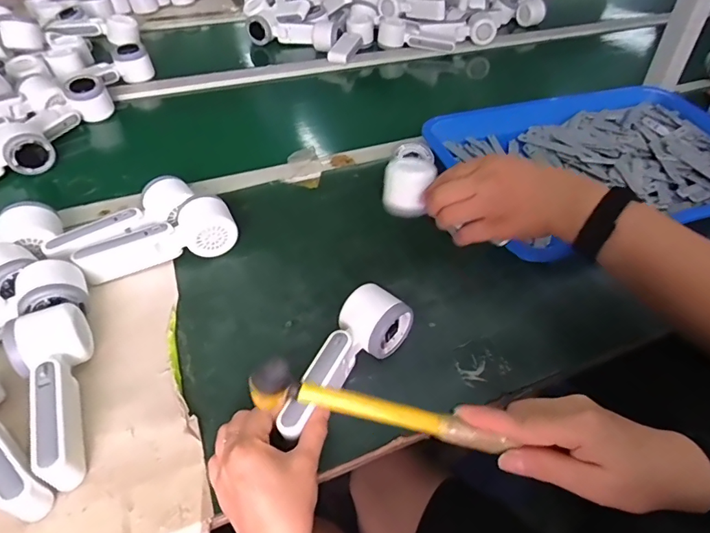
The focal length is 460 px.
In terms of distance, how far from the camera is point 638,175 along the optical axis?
63.7 cm

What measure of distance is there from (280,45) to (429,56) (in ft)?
1.064

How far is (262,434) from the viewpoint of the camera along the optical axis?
0.362 metres

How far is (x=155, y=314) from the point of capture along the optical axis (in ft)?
1.650

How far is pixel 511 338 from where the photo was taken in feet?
1.538

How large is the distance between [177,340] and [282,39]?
774 millimetres

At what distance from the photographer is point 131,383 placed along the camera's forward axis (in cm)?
45.1

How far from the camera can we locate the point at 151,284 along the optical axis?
0.532 metres

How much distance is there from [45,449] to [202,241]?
25.3 cm

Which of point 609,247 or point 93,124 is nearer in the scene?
point 609,247

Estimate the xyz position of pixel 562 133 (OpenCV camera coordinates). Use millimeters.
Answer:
(329, -210, 709)

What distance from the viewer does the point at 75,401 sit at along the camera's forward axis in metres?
0.425

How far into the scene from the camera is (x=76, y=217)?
1.996 ft

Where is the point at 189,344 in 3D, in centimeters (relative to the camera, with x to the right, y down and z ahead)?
(-16.6, 7.9, 48.4)

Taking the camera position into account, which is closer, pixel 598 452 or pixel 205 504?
pixel 598 452

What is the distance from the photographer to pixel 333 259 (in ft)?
1.841

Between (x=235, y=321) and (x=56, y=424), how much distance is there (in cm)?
17.5

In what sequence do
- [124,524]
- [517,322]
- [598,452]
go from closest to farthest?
1. [598,452]
2. [124,524]
3. [517,322]

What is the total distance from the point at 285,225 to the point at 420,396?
28.4 cm

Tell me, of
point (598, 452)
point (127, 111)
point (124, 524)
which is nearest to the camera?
point (598, 452)

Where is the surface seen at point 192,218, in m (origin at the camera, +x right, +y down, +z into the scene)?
(-0.184, -0.055, 0.544)

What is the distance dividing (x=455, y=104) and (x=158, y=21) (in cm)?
75.6

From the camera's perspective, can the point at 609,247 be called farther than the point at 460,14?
No
